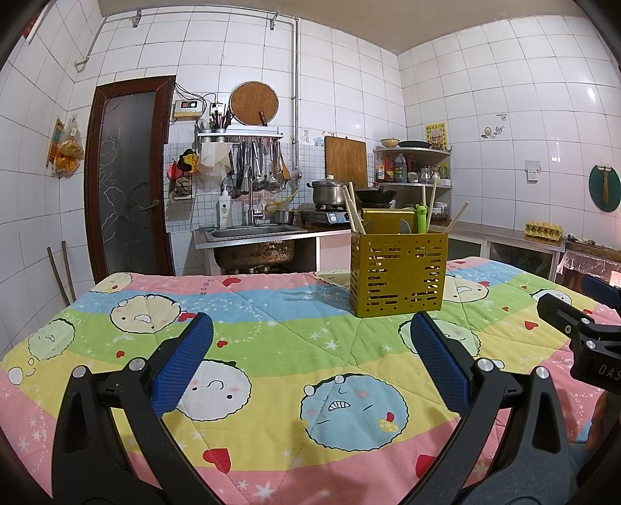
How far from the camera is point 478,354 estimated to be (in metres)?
0.22

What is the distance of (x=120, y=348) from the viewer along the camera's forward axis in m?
0.22

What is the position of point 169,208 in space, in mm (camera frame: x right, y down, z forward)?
(-927, -253, 1365)

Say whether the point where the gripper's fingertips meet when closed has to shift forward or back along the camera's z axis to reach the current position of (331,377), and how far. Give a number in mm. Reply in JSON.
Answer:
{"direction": "forward", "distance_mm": 91}

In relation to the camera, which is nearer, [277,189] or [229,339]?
[229,339]

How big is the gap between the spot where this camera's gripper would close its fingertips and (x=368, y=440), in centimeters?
12.6

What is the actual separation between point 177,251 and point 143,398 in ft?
5.34

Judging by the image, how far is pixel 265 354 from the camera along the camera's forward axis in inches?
10.24

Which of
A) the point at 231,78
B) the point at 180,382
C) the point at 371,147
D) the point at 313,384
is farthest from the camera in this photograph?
the point at 371,147

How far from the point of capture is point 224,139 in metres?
1.38

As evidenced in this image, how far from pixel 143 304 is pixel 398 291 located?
17.39 inches

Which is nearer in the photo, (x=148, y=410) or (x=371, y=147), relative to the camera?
(x=148, y=410)

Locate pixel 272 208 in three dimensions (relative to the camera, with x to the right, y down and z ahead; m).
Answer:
(-0.264, -0.273, 1.650)

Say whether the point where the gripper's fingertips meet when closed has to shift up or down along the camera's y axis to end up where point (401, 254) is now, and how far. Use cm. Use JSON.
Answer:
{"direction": "up", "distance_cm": 2.4}

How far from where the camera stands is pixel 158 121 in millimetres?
1204

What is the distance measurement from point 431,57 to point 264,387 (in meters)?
2.90

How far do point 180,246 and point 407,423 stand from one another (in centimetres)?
161.3

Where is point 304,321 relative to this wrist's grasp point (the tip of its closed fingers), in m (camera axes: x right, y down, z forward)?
(-0.008, 0.073, 0.209)

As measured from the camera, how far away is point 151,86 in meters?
1.10

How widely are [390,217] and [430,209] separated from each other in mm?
82

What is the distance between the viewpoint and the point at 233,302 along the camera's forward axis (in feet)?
1.29

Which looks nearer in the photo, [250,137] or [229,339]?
[229,339]

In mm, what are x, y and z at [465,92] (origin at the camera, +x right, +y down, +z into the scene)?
(1425, -1424, 1508)

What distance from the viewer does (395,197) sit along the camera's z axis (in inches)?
87.71

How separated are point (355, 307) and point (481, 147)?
6.795 ft

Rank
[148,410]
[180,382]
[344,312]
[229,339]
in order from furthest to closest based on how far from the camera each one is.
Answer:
[344,312] > [229,339] > [180,382] > [148,410]

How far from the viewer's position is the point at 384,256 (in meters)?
0.34
